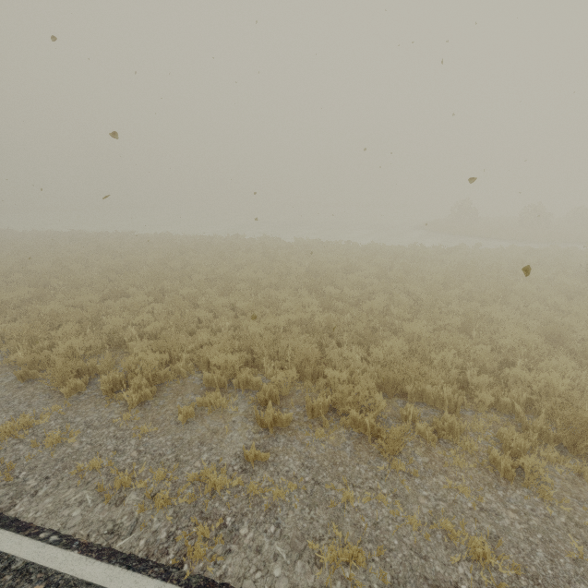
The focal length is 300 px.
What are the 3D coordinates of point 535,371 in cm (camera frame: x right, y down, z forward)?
(494, 158, 604)

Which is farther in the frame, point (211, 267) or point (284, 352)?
point (211, 267)

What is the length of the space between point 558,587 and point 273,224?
34.6m

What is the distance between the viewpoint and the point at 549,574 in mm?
2960

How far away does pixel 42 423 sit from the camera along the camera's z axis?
4918mm

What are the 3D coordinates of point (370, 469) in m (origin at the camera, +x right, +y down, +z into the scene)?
(1.05, 2.42, 4.08)

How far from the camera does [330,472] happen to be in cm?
404

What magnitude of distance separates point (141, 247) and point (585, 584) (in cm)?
2227

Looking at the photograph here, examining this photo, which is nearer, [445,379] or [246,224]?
[445,379]

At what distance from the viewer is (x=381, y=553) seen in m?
3.10

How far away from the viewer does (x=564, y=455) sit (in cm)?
428

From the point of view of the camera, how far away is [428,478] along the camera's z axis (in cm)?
395

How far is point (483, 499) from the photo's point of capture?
3674 millimetres

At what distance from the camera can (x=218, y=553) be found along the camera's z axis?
3.11 metres

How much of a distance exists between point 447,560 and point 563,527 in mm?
1509

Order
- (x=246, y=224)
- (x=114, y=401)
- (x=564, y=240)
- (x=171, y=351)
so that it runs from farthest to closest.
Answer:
(x=246, y=224) → (x=564, y=240) → (x=171, y=351) → (x=114, y=401)

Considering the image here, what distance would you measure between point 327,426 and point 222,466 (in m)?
1.67

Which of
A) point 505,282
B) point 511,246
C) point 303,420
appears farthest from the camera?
point 511,246

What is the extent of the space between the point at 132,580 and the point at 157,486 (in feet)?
3.63

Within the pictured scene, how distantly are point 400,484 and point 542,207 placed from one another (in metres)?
32.2

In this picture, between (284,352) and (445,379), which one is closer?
(445,379)

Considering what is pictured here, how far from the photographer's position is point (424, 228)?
30.7 m
